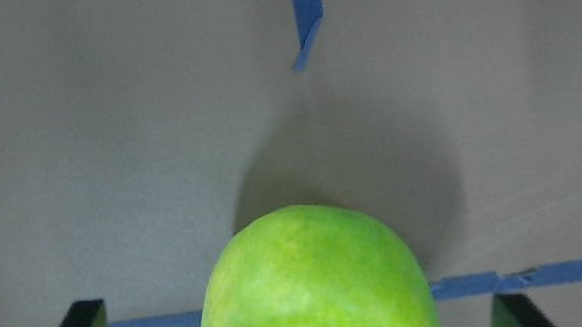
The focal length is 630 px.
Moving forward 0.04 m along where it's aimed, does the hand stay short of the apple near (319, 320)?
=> No
